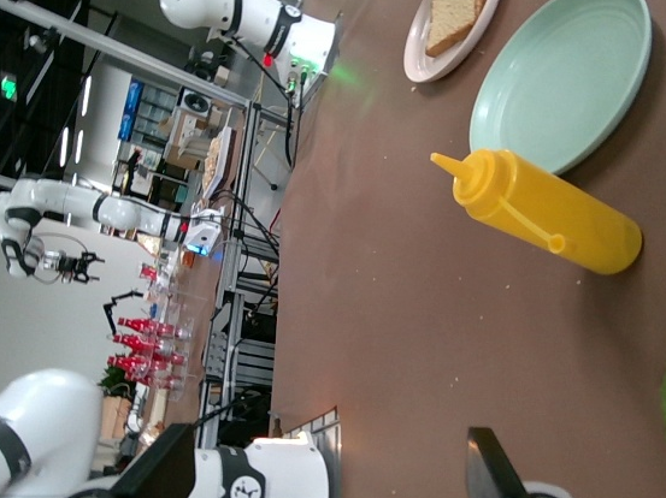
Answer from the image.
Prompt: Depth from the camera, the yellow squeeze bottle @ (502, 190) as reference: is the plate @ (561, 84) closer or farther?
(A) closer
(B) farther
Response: B

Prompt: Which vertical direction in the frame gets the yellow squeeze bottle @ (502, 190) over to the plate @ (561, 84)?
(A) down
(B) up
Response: B

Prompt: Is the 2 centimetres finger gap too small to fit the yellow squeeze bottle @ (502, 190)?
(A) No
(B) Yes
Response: B

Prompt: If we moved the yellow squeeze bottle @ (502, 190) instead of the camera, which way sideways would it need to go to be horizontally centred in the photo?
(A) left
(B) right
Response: A

